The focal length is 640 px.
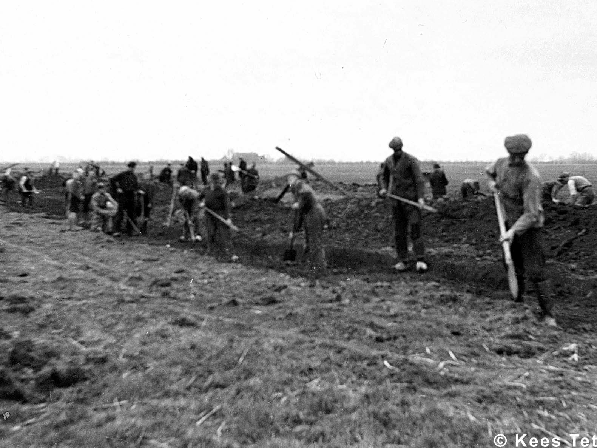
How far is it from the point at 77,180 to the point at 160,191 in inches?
490

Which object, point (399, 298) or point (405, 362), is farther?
point (399, 298)

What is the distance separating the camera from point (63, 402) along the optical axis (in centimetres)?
433

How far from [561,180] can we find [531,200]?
45.2ft

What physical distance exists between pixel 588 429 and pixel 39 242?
1241cm

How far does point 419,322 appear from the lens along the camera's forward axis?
6.74m

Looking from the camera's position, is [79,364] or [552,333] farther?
[552,333]

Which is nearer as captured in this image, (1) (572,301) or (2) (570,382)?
(2) (570,382)

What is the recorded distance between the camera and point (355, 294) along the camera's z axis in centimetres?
831

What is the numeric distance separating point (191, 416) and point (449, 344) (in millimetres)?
2741

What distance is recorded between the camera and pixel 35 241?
14051mm

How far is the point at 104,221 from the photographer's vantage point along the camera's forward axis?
16.8 metres

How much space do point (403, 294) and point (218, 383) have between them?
162 inches

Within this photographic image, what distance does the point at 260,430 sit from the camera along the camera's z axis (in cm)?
382

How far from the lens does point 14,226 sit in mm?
17393

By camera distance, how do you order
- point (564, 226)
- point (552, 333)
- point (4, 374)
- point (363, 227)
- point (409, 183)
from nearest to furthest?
point (4, 374)
point (552, 333)
point (409, 183)
point (564, 226)
point (363, 227)

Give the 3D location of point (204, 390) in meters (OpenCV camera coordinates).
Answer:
(-0.68, 1.20, 4.59)

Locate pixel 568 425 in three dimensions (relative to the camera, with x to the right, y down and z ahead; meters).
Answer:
(1.68, 1.25, 3.97)

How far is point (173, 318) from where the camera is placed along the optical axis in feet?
22.1

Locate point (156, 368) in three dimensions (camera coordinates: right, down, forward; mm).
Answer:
(-1116, 1139, 5013)

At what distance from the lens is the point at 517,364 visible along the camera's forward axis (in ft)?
17.4

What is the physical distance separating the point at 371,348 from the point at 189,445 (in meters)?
2.42

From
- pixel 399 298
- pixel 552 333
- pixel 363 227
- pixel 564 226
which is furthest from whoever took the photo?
pixel 363 227
